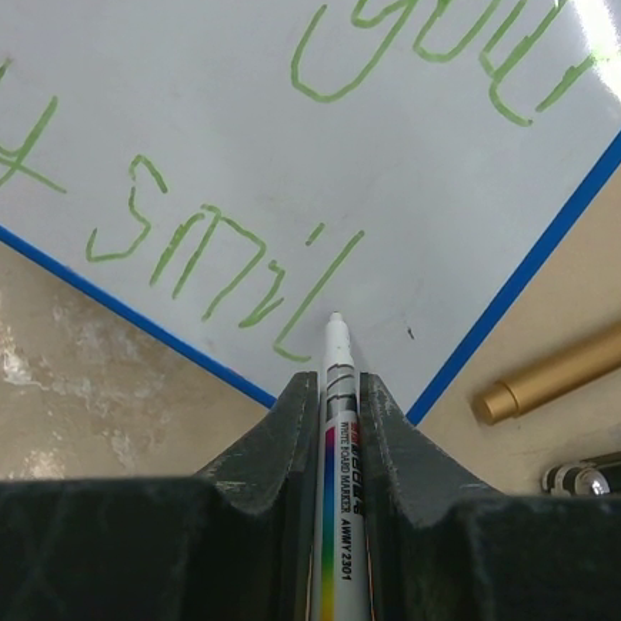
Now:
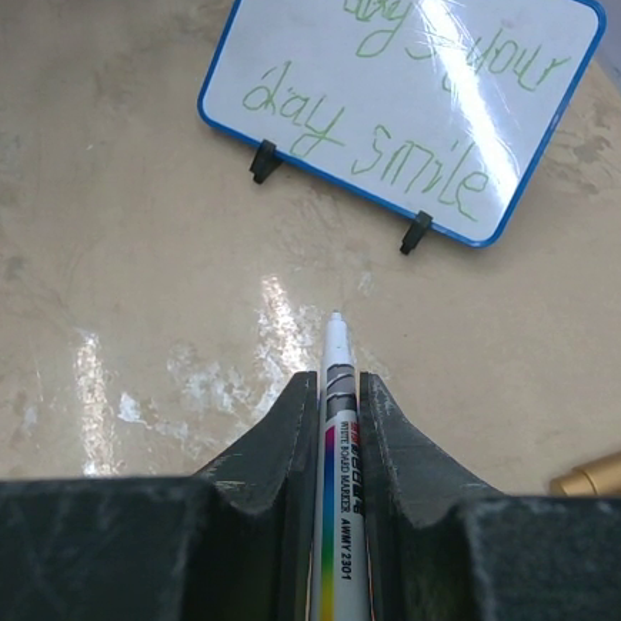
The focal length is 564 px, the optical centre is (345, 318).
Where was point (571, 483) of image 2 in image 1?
[494, 397]
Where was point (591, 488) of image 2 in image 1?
[513, 401]
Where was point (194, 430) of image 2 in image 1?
[98, 385]
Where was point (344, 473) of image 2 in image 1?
moved
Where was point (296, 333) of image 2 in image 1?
hidden
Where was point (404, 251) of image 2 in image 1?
hidden
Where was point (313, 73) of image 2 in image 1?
out of view
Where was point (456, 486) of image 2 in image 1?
on the gripper
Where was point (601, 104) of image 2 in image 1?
out of view
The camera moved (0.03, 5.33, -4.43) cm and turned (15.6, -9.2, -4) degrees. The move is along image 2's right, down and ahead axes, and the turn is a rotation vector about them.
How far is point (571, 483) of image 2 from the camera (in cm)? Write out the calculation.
In image 1: (494, 397)
Lens distortion: small
With the camera's turn undone = (494, 397) rotated by (-15.6, 9.2, 4) degrees = (602, 590)
Parallax in y = 590 − 483 = 107 px
Pixels from centre = 590 − 318 = 272 px
Depth = (focal length × move down − pixels from centre × move ahead) / parallax = (564 × 5.33 − 272 × (-4.43)) / 107 = (3006.12 − (-1204.96)) / 107 = 4211.08 / 107 = 39.4 cm
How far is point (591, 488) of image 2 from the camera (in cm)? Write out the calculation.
In image 1: (513, 401)
Lens distortion: small
With the camera's turn undone = (513, 401) rotated by (-15.6, 9.2, 4) degrees = (625, 598)
Parallax in y = 598 − 488 = 110 px
Pixels from centre = 598 − 318 = 280 px
Depth = (focal length × move down − pixels from centre × move ahead) / parallax = (564 × 5.33 − 280 × (-4.43)) / 110 = (3006.12 − (-1240.4)) / 110 = 4246.52 / 110 = 38.6 cm
